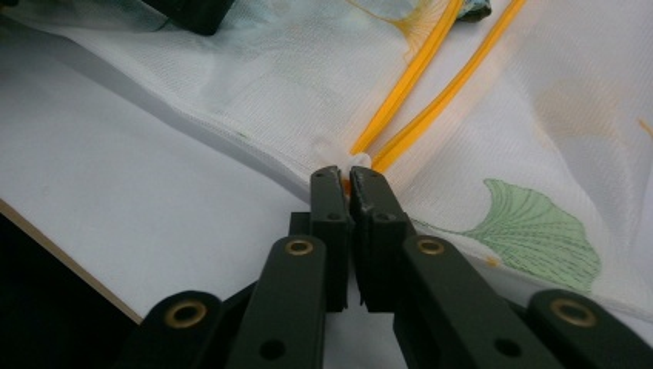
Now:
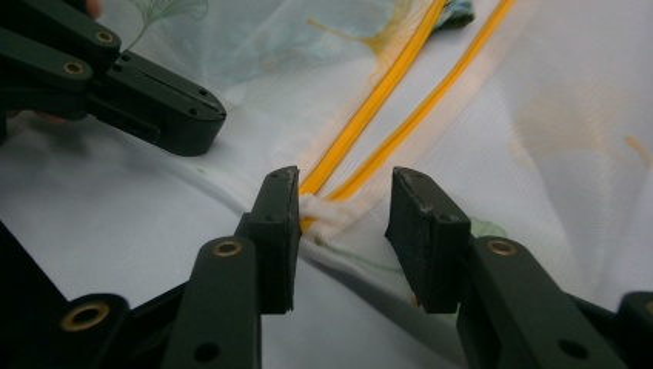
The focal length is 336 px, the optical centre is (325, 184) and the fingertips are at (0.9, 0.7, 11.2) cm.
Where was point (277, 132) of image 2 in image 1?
[317, 101]
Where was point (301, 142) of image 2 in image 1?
[343, 109]
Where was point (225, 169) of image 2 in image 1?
[267, 135]
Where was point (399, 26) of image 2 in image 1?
[423, 13]
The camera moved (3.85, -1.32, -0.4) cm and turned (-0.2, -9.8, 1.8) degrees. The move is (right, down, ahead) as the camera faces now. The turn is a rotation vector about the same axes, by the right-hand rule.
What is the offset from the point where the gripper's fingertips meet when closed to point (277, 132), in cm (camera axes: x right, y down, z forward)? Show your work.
Match in image 1: (317, 101)
Lens distortion: small
Corrected for the turn = (317, 101) rotated by (0.2, 9.8, -1.8) degrees = (372, 98)
Parallax in x = 372 − 277 = 95 px
Pixels from centre = 372 − 325 = 47 px
Depth = (focal length × move right − pixels from centre × move ahead) / parallax = (336 × 3.85 − 47 × (-0.4)) / 95 = (1293.6 − (-18.8)) / 95 = 1312.4 / 95 = 13.8 cm
Right of the camera = (x − centre x) × depth / focal length = (277 − 325) × 13.8 / 336 = -2.0 cm
Down from the camera = (y − centre y) × depth / focal length = (132 − 184) × 13.8 / 336 = -2.1 cm
From the fingertips = (right, down, depth) − fingertips = (-2.0, -2.1, 13.8) − (0.9, 0.7, 11.2) = (-2.9, -2.8, 2.6) cm
If I closed now, would that point be between the fingertips? no
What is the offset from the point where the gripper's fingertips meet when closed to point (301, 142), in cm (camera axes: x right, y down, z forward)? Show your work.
Match in image 1: (343, 109)
Lens distortion: small
Corrected for the turn = (343, 109) rotated by (0.2, 9.8, -1.8) degrees = (399, 105)
Parallax in x = 399 − 301 = 98 px
Pixels from centre = 399 − 325 = 74 px
Depth = (focal length × move right − pixels from centre × move ahead) / parallax = (336 × 3.85 − 74 × (-0.4)) / 98 = (1293.6 − (-29.6)) / 98 = 1323.2 / 98 = 13.5 cm
Right of the camera = (x − centre x) × depth / focal length = (301 − 325) × 13.5 / 336 = -1.0 cm
Down from the camera = (y − centre y) × depth / focal length = (142 − 184) × 13.5 / 336 = -1.7 cm
From the fingertips = (right, down, depth) − fingertips = (-1.0, -1.7, 13.5) − (0.9, 0.7, 11.2) = (-1.9, -2.4, 2.3) cm
If I closed now, would that point be between the fingertips? no
